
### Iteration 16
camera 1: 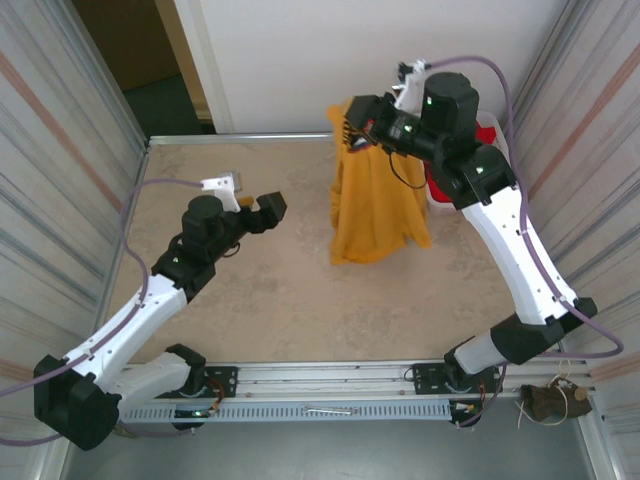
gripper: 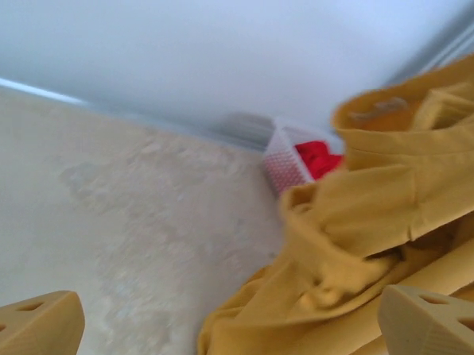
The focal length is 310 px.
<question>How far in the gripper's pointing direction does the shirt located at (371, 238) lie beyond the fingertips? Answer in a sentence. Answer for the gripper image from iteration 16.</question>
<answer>The axial distance from the jaws to the shirt located at (371, 238) is 105 millimeters.</answer>

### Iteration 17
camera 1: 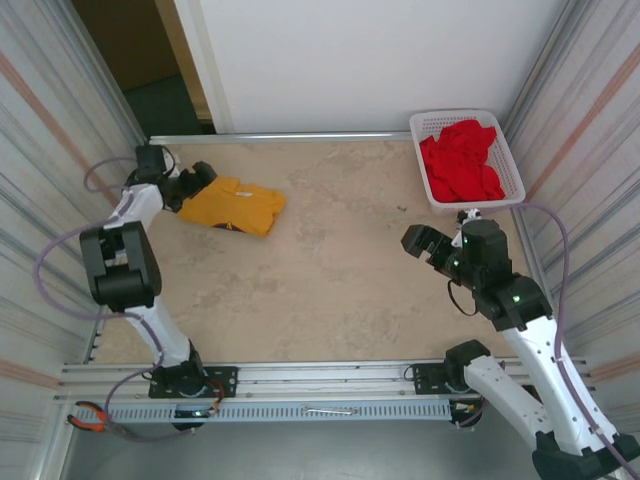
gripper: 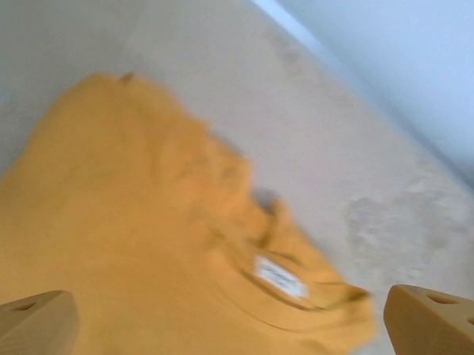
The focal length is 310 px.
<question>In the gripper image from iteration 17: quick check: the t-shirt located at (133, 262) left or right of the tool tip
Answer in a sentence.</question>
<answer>For alignment with the t-shirt located at (133, 262), the direction of travel is left.</answer>
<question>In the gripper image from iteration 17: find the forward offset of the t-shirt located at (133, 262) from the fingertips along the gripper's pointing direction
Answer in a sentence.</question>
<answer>Along where the gripper points, the separation between its tips and the t-shirt located at (133, 262) is 65 millimeters.</answer>
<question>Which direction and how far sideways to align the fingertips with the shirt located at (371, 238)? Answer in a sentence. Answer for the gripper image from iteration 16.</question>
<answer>Lining my fingers up with the shirt located at (371, 238) takes a sideways move of 98 millimeters right.</answer>
